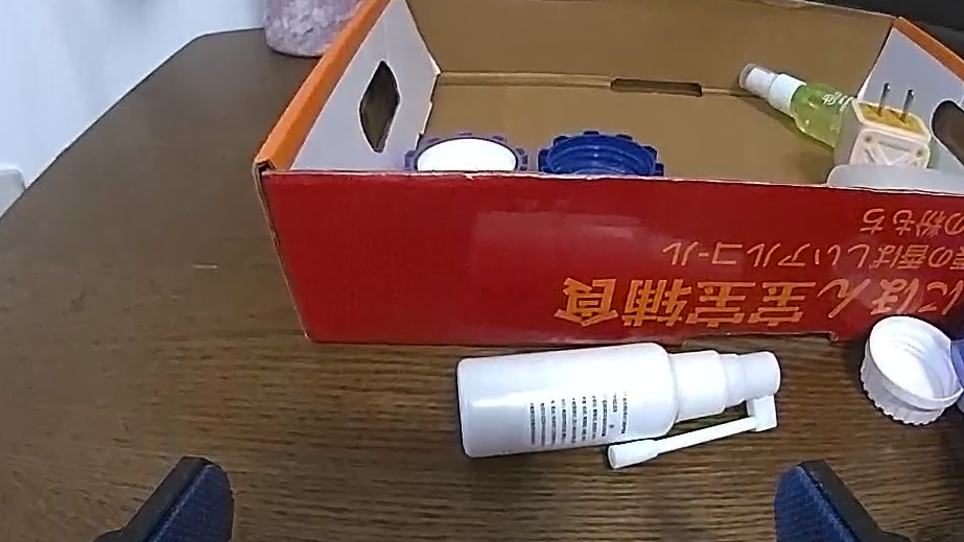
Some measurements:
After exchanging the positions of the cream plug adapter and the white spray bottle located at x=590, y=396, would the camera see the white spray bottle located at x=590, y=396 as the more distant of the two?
yes
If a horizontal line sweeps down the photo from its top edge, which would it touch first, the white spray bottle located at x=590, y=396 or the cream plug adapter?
the cream plug adapter
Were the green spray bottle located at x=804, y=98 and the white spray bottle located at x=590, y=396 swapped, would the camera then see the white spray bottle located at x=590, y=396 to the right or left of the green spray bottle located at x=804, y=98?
right
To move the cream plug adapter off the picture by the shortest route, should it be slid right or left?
right
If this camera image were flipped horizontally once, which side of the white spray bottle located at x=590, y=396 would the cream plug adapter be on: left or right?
left
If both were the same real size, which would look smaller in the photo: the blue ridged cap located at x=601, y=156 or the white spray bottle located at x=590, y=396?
the blue ridged cap
